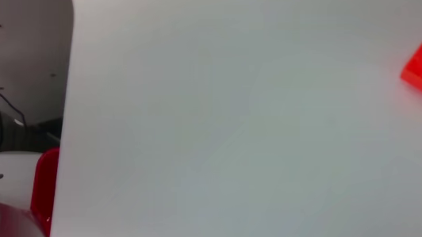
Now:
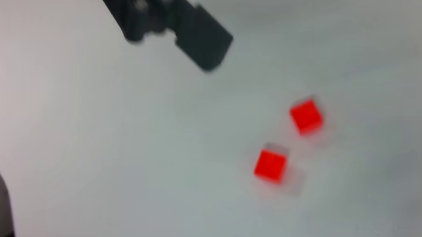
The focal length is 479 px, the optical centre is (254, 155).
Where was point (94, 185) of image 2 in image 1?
[185, 35]
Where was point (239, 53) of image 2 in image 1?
out of view
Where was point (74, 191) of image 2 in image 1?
[158, 35]
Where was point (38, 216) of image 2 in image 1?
[106, 53]
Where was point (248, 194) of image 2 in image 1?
[383, 99]
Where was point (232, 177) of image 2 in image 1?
[366, 71]
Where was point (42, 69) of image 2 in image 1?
out of view
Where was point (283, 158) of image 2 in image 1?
out of view
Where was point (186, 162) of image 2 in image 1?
[311, 37]
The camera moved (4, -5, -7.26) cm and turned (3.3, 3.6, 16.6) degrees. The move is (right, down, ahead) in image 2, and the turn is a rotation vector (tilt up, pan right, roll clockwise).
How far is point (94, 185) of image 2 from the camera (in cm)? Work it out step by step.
Same point in image 1: (185, 35)
Lens distortion: small
Without the rotation = (185, 35) rotated by (-3.3, -3.6, -16.6) degrees = (128, 91)
Disparity in y = 91 - 185 = -94 px
Pixels from centre = 91 - 155 = -64 px
Depth = (focal length * move down - pixels from centre * move ahead) / disparity = (479 * (-5) - (-64) * (-7.26)) / (-94) = (-2395 - 464.64) / (-94) = -2859.64 / (-94) = 30.4 cm
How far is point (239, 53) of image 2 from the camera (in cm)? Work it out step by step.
Same point in image 1: out of view, so can't triangulate
Depth ≈ 32.0 cm
